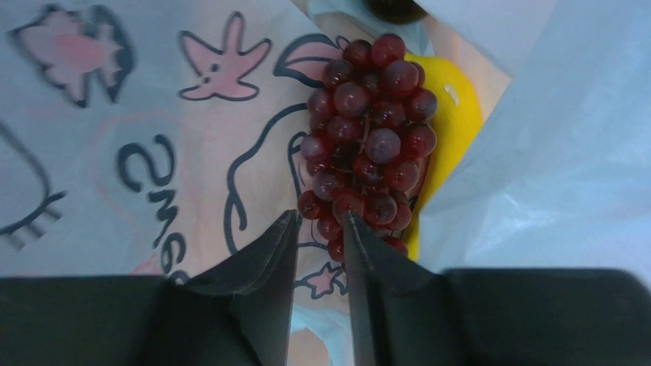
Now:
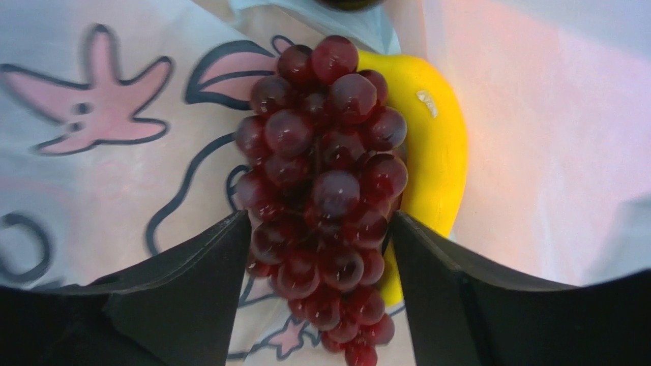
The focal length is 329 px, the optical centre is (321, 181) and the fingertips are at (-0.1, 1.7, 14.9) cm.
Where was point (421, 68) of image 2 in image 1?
[449, 68]
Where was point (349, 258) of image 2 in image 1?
[386, 200]
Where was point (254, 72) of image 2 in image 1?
[324, 58]
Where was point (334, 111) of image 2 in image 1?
[386, 86]
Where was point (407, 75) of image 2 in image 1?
[437, 72]
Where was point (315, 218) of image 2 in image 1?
[362, 168]
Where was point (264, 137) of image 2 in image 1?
[331, 102]
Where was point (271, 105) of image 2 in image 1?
[339, 79]
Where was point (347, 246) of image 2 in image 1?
[384, 192]
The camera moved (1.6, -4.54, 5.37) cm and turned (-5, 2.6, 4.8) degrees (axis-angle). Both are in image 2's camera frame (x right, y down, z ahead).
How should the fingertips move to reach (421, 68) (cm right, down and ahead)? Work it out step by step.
In image 1: (449, 68)
Lens distortion: small
Corrected for the turn = (449, 68) rotated by (5, -2.6, -4.8) degrees = (425, 27)
Shift in y = 27 - 68 = -41 px
Pixels from centre = 27 - 181 = -154 px
Depth = (focal length × move down - pixels from centre × move ahead) / shift = (329 × (-4.54) - (-154) × 5.37) / (-41) = (-1493.66 - (-826.98)) / (-41) = -666.68 / (-41) = 16.3 cm
Right of the camera = (x - centre x) × depth / focal length = (421 - 321) × 16.3 / 329 = 5.0 cm
Down from the camera = (y - centre y) × depth / focal length = (68 - 181) × 16.3 / 329 = -5.6 cm
From the fingertips = (right, down, depth) - fingertips = (5.0, -5.6, 16.3) - (-0.1, 1.7, 14.9) = (5.1, -7.3, 1.4) cm
If I closed now, would that point be between the fingertips? no
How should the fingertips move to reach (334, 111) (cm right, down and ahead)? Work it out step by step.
In image 1: (386, 86)
Lens distortion: small
Corrected for the turn = (386, 86) rotated by (5, -2.6, -4.8) degrees = (363, 50)
Shift in y = 50 - 111 = -61 px
Pixels from centre = 50 - 181 = -131 px
Depth = (focal length × move down - pixels from centre × move ahead) / shift = (329 × (-4.54) - (-131) × 5.37) / (-61) = (-1493.66 - (-703.47)) / (-61) = -790.19 / (-61) = 13.0 cm
Right of the camera = (x - centre x) × depth / focal length = (334 - 321) × 13.0 / 329 = 0.5 cm
Down from the camera = (y - centre y) × depth / focal length = (111 - 181) × 13.0 / 329 = -2.8 cm
From the fingertips = (right, down, depth) - fingertips = (0.5, -2.8, 13.0) - (-0.1, 1.7, 14.9) = (0.6, -4.5, -1.9) cm
If I closed now, would that point be between the fingertips? no
